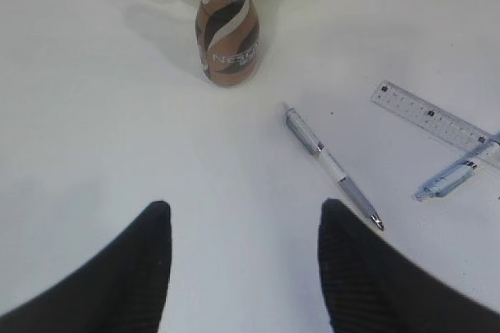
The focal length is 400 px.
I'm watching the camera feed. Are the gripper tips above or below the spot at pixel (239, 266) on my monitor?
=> above
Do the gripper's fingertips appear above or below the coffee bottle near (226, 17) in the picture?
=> below
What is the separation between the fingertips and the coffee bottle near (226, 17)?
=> 224 mm
